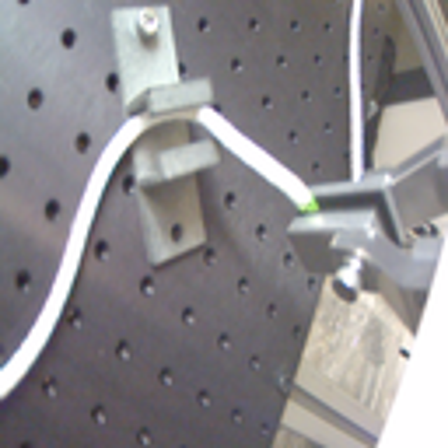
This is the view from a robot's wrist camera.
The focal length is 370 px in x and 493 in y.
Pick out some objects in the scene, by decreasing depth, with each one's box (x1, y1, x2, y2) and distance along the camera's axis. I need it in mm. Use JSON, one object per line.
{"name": "metal screw", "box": [276, 374, 294, 396], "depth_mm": 213}
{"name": "metal screw", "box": [136, 7, 158, 42], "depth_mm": 156}

